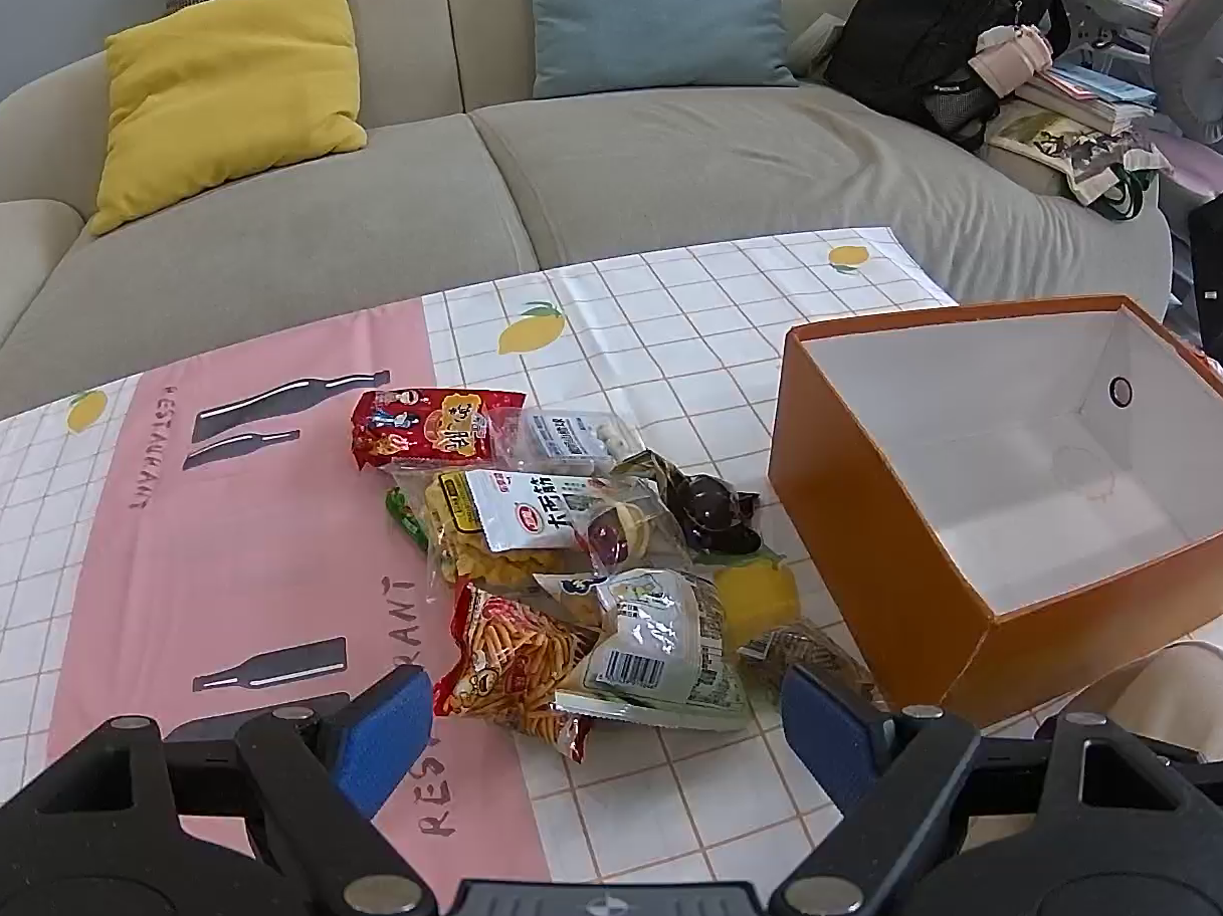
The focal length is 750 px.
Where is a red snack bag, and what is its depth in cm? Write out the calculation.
Location: (426, 429)
Opposite edges: (352, 428), (489, 428)
Size in pixels = 489 - 352 = 137 px
True size ≈ 9.4 cm
Distance = focal length × true size / size in pixels = 750 × 9.4 / 137 = 51.5 cm
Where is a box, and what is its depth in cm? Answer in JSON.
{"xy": [1023, 496], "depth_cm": 45.1}
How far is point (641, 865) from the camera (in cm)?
30.6
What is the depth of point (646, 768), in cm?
34.0
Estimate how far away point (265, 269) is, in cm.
72.4
